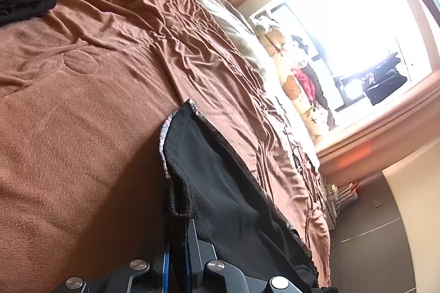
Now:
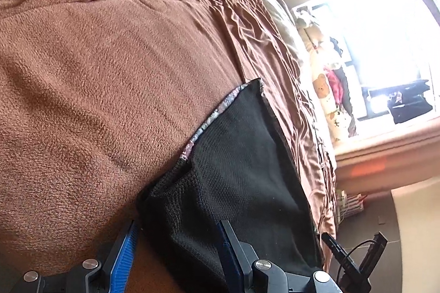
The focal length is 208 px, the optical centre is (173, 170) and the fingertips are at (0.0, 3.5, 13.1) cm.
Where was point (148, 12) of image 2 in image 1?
[79, 79]
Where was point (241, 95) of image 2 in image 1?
[174, 123]
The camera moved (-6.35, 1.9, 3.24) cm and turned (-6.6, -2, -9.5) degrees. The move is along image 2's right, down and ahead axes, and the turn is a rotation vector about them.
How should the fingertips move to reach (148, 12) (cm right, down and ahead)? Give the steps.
In image 1: (79, 79)
Lens distortion: too large to triangulate
Depth by eye ≈ 18.8 cm
Right of the camera ≈ -2.9 cm
Down from the camera ≈ -18.3 cm
Offset = (right, down, depth) - fingertips = (-2.9, -18.3, 18.8) - (0.0, 3.5, 13.1) = (-2.9, -21.8, 5.7) cm
Between the fingers? no
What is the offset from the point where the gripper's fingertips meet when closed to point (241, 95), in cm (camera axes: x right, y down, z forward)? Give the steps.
In image 1: (174, 123)
Lens distortion: too large to triangulate
Depth by eye ≈ 27.0 cm
Right of the camera ≈ 9.6 cm
Down from the camera ≈ -10.6 cm
Offset = (right, down, depth) - fingertips = (9.6, -10.6, 27.0) - (0.0, 3.5, 13.1) = (9.6, -14.1, 13.9) cm
Between the fingers? no
